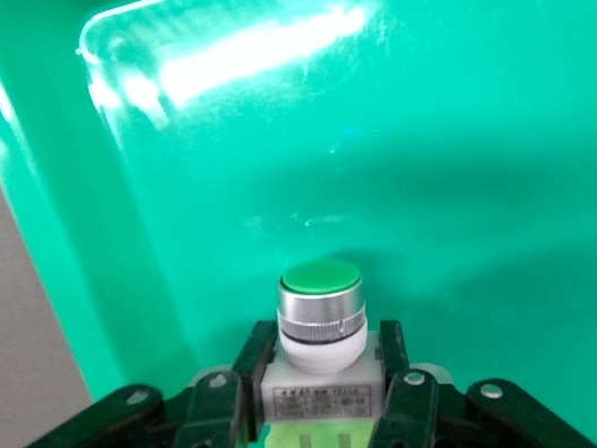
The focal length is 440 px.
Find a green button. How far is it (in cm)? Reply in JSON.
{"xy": [321, 276], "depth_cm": 13.9}
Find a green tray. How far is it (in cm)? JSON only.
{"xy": [463, 108], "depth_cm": 16.4}
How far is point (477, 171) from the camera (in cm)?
16.8
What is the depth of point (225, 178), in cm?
16.9
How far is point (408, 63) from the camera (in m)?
0.161
